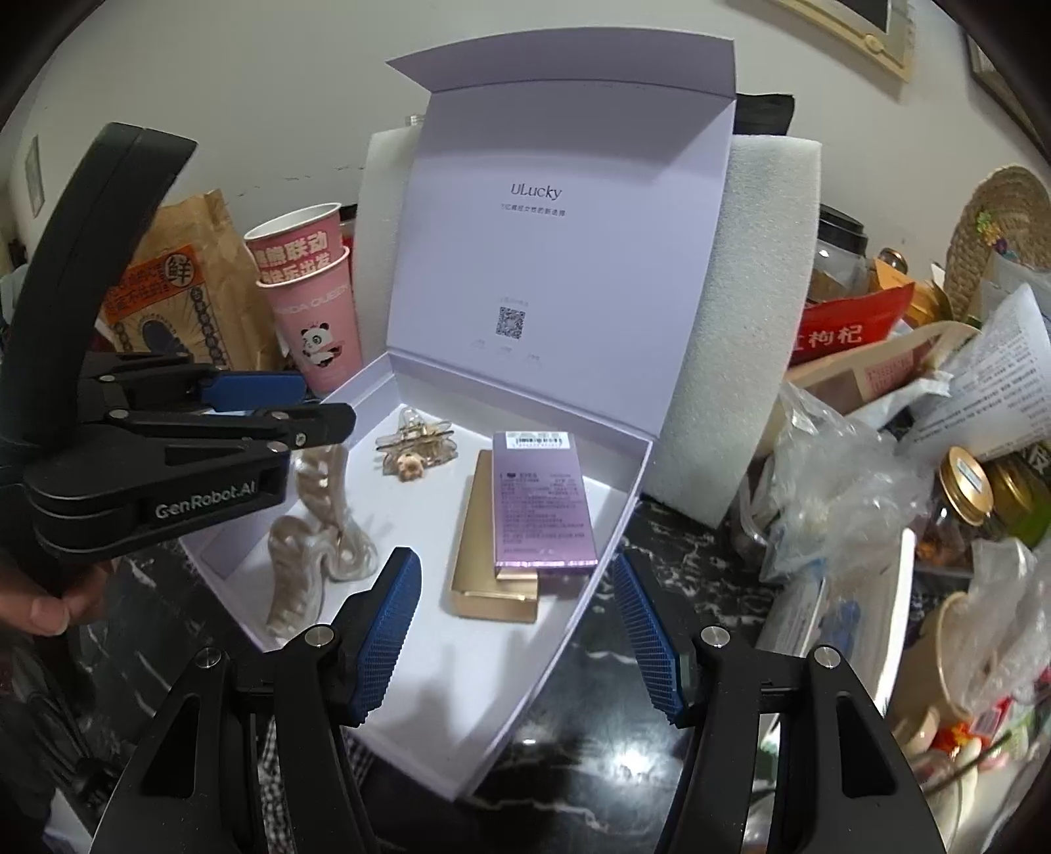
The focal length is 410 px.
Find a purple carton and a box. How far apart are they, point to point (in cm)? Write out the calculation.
Purple carton: pixel (542, 523), depth ≈ 20.4 cm
Box: pixel (563, 194), depth ≈ 21.4 cm
Gap across the image ≈ 19.6 cm
Depth gap = 21.4 − 20.4 = 1.0 cm
Total distance = √(gap across the image² + depth gap²) = √(19.6² + 1.0²) = 19.6 cm
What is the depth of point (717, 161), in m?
0.165
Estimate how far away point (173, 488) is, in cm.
7.3
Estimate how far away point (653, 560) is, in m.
0.249
